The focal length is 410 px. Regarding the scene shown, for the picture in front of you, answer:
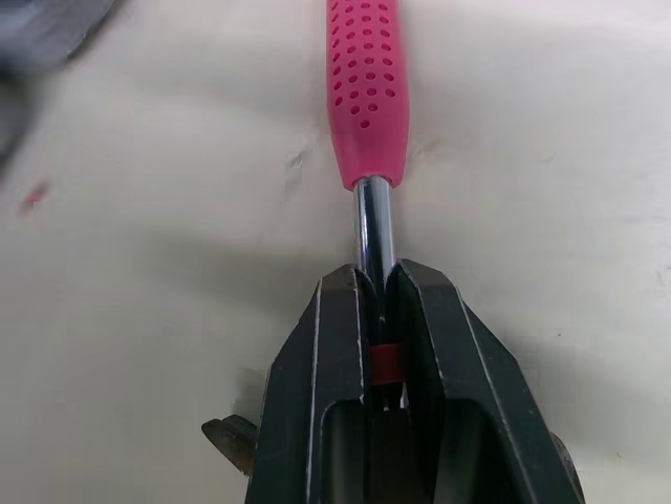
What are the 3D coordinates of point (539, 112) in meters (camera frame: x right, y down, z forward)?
(0.059, -0.040, 0.115)

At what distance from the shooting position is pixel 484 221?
10.6cm

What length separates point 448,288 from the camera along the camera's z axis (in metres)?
0.075

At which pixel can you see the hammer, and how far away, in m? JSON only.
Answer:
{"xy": [367, 95], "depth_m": 0.103}

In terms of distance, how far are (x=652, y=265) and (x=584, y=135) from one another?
0.127 ft

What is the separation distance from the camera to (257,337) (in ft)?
0.333

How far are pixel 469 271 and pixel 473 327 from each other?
38 millimetres

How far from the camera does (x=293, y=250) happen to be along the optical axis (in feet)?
0.355

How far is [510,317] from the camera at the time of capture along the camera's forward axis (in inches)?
3.86

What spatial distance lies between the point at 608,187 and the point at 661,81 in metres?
0.040

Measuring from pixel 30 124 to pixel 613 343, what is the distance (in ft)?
0.578

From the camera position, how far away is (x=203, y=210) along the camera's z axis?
0.114 metres

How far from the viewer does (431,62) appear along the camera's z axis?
124 mm

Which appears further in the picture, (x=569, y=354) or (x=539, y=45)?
(x=539, y=45)

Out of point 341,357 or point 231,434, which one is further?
point 231,434

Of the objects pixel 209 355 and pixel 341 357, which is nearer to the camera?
pixel 341 357

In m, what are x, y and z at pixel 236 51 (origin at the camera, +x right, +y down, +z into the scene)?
(-0.032, -0.065, 0.132)

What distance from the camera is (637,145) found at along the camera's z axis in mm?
110
